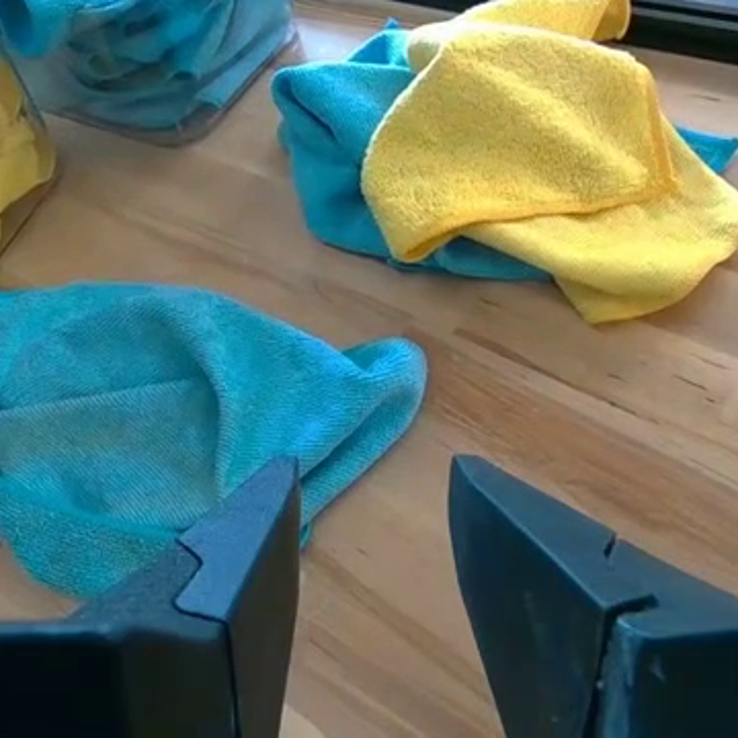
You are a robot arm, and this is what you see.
I need the approach-axis distance from the fingertips to the teal towel at (144, 429). 18.7 cm
Is the arm lined up on the teal towel at (144, 429), give or take 5 cm? No
